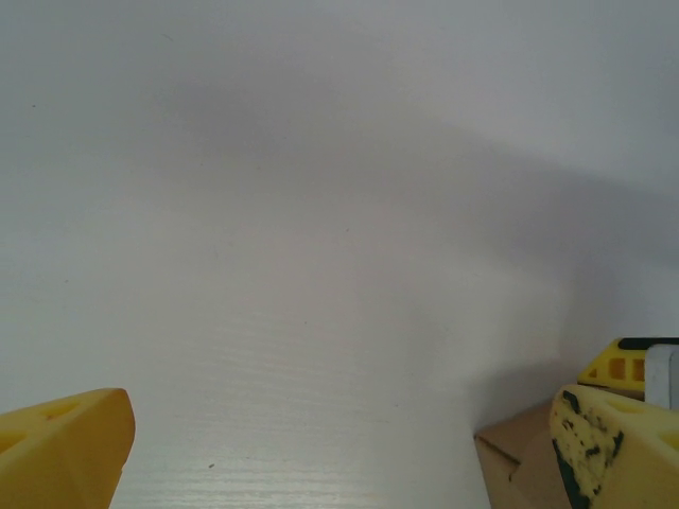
**Question:** how far is the surface at x=342, y=311 from the surface at x=640, y=322 in real life
Round it.
**Answer:** roughly 20 cm

**Question:** Which sits in front relative to the camera, the surface at x=640, y=322 or the surface at x=342, y=311?
**Answer:** the surface at x=342, y=311

**Question:** The surface at x=135, y=467 or the surface at x=459, y=334, which one's closer?
**Answer:** the surface at x=135, y=467

**Question:** How far back from the lens is the surface at x=223, y=27? Round it.
**Answer:** roughly 20 cm

